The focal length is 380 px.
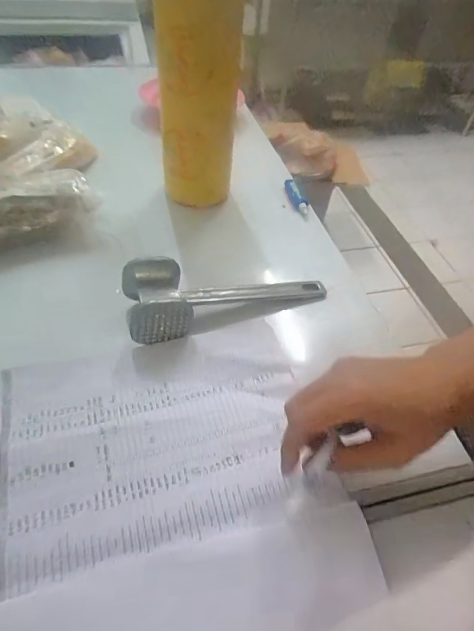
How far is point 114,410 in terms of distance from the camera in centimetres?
34.6

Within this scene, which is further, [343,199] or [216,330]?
[343,199]

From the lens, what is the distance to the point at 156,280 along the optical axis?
404 millimetres

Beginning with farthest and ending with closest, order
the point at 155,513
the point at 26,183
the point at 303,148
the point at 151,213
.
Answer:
1. the point at 303,148
2. the point at 151,213
3. the point at 26,183
4. the point at 155,513

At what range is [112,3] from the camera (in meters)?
1.718

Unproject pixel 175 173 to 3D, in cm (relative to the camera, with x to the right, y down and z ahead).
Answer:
(-9.1, -20.9, 56.1)

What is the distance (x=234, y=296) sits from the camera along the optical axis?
425 mm

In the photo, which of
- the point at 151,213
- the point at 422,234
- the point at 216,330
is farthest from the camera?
the point at 422,234

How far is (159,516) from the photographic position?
0.296 metres

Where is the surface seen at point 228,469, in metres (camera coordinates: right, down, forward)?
(-0.007, 0.130, 0.321)

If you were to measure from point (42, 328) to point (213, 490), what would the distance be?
41.2cm

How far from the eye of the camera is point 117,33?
1.777 metres

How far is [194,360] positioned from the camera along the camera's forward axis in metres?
0.386

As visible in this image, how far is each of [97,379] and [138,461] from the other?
9.0 cm

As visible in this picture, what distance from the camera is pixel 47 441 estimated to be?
0.322 m

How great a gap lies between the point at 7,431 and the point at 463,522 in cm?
38.6

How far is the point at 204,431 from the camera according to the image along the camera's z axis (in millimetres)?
340

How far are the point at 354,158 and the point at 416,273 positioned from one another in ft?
2.332

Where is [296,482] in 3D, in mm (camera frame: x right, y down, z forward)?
(49, 138, 315)

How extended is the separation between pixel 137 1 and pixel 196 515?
2.276m

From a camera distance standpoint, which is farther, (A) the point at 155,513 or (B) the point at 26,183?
(B) the point at 26,183

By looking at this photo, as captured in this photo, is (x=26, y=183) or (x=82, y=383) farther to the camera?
(x=26, y=183)

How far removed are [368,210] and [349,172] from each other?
0.937ft
